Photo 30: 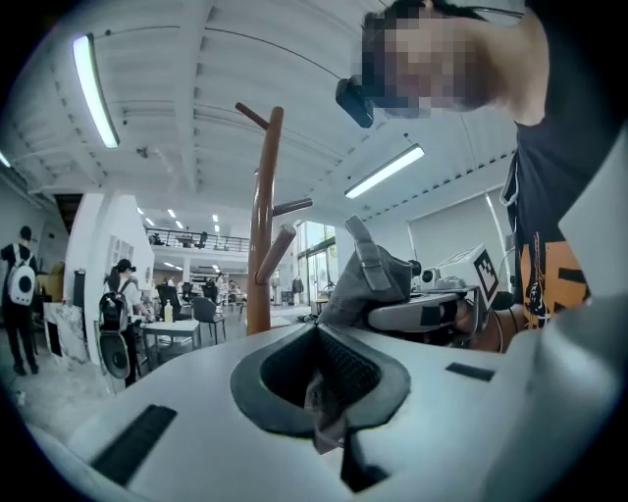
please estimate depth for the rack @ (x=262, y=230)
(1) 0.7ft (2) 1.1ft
1
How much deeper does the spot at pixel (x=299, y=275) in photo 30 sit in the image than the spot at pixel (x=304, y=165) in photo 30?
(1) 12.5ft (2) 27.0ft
1
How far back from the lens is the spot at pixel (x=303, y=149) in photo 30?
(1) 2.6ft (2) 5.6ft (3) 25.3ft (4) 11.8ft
2
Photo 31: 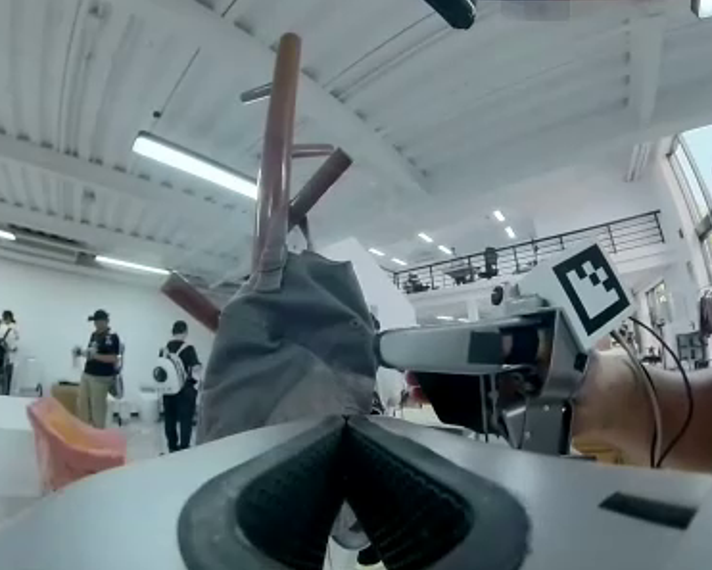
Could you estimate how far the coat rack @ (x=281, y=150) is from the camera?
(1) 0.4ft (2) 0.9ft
2
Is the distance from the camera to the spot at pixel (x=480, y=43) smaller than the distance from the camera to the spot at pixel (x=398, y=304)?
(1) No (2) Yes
2
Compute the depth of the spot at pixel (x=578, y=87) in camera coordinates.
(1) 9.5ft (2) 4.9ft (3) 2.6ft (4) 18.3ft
2
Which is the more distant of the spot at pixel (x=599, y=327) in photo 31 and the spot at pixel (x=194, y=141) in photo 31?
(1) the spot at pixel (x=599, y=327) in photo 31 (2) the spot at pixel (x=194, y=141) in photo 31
2
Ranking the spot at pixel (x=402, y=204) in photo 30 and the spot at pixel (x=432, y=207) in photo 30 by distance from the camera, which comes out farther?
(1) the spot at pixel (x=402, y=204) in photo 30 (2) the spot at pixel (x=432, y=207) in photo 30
1
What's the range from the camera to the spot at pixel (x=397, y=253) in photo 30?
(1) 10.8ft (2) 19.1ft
1
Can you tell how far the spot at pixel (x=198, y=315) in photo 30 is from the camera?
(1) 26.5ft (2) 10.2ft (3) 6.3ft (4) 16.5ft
3
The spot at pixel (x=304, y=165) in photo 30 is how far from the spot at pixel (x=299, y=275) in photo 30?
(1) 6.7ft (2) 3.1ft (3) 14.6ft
3
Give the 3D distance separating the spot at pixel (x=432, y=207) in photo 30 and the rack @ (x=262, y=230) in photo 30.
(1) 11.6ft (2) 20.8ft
1
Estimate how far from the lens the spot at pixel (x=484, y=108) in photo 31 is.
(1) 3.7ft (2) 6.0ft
2
